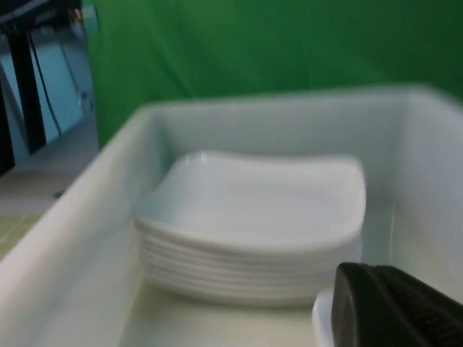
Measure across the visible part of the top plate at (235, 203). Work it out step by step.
Real span ≈ 23.7 cm
Opposite edges: (142, 200), (365, 206)
Span in the image = √((365 − 142)² + (206 − 200)²) = 223 px
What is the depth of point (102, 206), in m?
0.38
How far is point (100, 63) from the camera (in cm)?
62.2
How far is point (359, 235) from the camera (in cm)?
41.4
